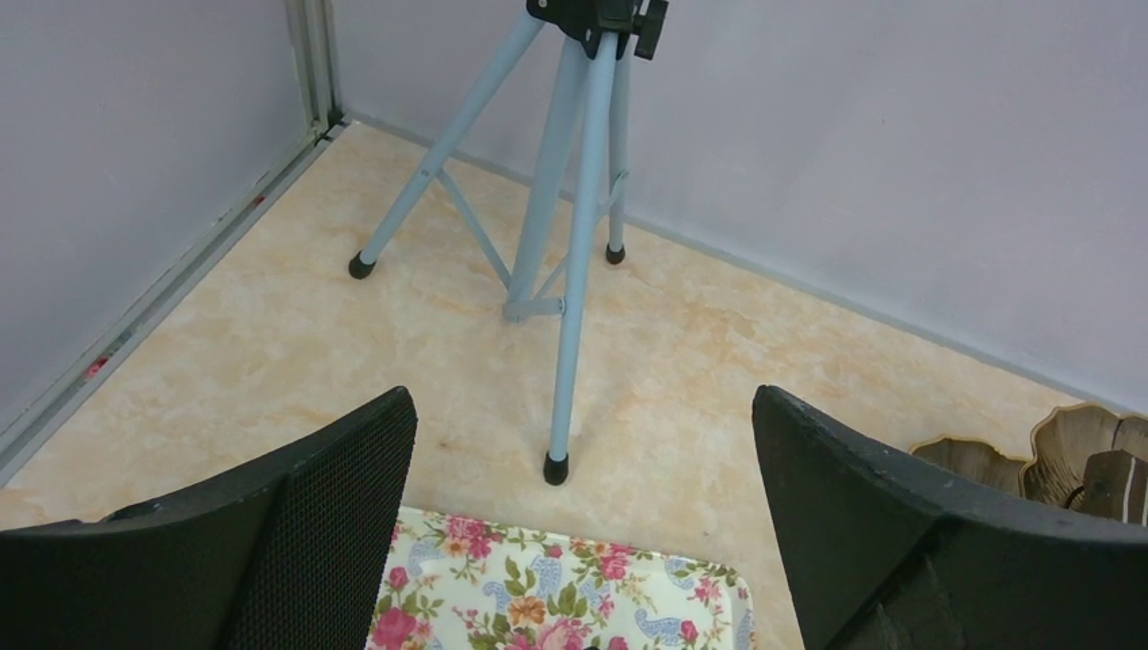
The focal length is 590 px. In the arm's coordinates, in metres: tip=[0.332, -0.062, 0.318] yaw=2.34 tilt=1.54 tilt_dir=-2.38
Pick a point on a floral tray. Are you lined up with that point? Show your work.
Floral tray: at (492, 585)
Where the gripper would land if it went straight down: (464, 633)
Gap right in the image ≈ 0.015 m
Gap up in the image ≈ 0.030 m
Image right, in the arm's axes = (cos(yaw), sin(yaw)) = (cos(2.34), sin(2.34)) = (-0.696, 0.718)
Image up, in the arm's axes = (-sin(yaw), cos(yaw)) = (-0.718, -0.696)
Move = gap right × image right + gap up × image up = 0.015 × (-0.696, 0.718) + 0.030 × (-0.718, -0.696) = (-0.032, -0.010) m
New position = tip + move = (0.332, -0.062) + (-0.032, -0.010) = (0.300, -0.072) m
Distance to move = √((-0.032)² + (-0.010)²) = 0.034 m
Lined up (within 0.02 m)? 0.034 ≥ 0.02, so no
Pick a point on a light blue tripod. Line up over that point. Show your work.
Light blue tripod: at (604, 81)
Where the gripper would land if it went straight down: (464, 633)
Gap right in the image ≈ 0.016 m
Gap up in the image ≈ 0.199 m
Image right, in the arm's axes = (cos(yaw), sin(yaw)) = (cos(2.34), sin(2.34)) = (-0.696, 0.718)
Image up, in the arm's axes = (-sin(yaw), cos(yaw)) = (-0.718, -0.696)
Move = gap right × image right + gap up × image up = 0.016 × (-0.696, 0.718) + 0.199 × (-0.718, -0.696) = (-0.154, -0.127) m
New position = tip + move = (0.332, -0.062) + (-0.154, -0.127) = (0.178, -0.189) m
Distance to move = √((-0.154)² + (-0.127)²) = 0.200 m
Lined up before moving (within 0.02 m)? 0.200 ≥ 0.02, so no
